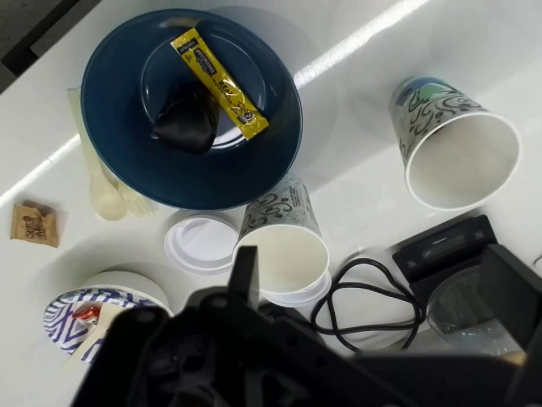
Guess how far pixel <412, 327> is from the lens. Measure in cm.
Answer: 59.0 cm.
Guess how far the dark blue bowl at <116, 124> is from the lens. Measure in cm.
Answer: 36.6 cm.
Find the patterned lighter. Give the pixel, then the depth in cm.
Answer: Not in frame.
